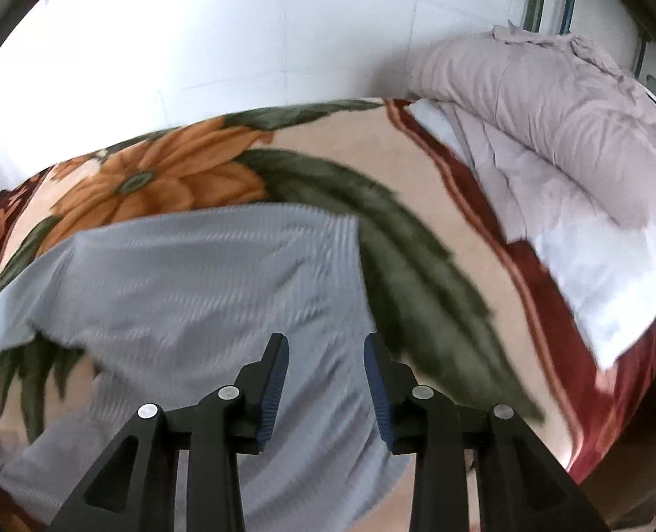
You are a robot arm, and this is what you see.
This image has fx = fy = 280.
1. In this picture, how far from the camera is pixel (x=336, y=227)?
27.8 centimetres from the camera.
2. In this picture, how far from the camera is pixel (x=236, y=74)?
52.8 centimetres from the camera.
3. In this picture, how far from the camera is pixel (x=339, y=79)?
60.1 centimetres from the camera.
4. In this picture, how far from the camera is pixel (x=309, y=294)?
23.9 centimetres from the camera.
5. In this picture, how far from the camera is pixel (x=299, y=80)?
58.5 centimetres from the camera.
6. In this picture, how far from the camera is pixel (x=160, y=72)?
45.3 centimetres from the camera.
